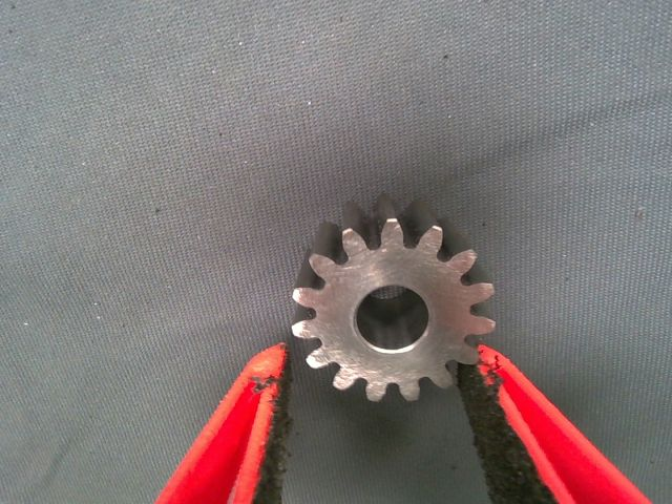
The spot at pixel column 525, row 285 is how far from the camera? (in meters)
0.104 meters
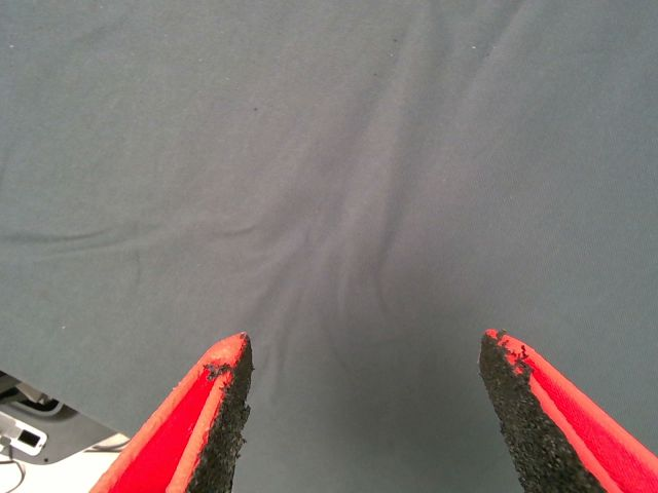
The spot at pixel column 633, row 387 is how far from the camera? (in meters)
0.220 meters
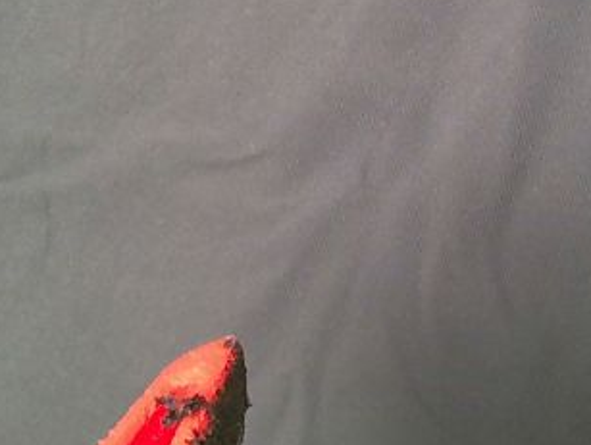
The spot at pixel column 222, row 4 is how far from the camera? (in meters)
0.194 meters
